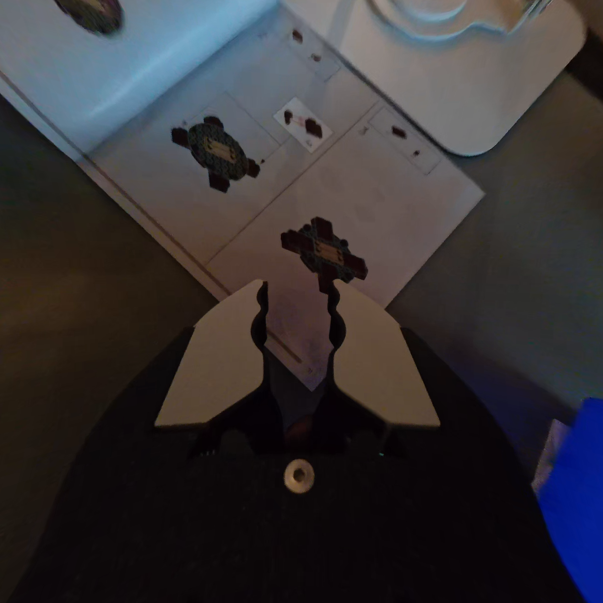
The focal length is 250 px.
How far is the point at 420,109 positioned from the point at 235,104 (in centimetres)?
12.4

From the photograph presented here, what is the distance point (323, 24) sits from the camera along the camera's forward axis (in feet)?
0.57

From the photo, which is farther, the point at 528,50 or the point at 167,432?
the point at 528,50

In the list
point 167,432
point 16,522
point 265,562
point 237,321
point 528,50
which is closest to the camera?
point 265,562

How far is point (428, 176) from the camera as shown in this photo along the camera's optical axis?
6.66 inches

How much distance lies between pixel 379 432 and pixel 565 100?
0.28 meters

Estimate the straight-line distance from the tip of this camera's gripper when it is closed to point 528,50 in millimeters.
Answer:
246

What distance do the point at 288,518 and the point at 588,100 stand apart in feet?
1.05

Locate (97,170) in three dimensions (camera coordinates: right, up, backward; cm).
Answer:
(-12.1, 7.8, -15.0)

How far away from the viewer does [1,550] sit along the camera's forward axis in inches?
4.86

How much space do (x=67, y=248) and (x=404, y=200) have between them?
0.20 metres

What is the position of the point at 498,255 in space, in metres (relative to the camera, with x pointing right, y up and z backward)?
(0.130, 0.030, -0.167)

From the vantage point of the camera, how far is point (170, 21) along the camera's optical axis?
140 millimetres

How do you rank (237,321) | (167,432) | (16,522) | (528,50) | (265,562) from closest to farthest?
(265,562) < (167,432) < (237,321) < (16,522) < (528,50)

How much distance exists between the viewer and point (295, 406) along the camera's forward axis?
0.14 m

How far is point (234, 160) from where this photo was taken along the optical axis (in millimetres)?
159

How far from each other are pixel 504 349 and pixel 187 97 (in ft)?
0.84

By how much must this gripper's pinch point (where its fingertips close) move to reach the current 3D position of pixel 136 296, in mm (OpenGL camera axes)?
(-92, -7, 0)

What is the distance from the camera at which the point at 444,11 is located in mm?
173

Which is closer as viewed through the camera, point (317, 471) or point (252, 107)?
point (317, 471)

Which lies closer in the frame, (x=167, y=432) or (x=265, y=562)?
(x=265, y=562)

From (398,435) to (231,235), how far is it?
0.440 feet

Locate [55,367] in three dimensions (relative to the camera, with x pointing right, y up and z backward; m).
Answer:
(-0.132, -0.035, -0.135)

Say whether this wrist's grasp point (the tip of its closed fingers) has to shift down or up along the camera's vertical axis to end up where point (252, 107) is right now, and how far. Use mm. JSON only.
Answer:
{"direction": "up", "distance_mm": 115}

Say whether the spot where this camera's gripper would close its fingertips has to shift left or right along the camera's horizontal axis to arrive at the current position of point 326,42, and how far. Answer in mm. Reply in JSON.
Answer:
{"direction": "right", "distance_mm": 19}

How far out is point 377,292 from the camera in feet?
0.51

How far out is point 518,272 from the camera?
167 millimetres
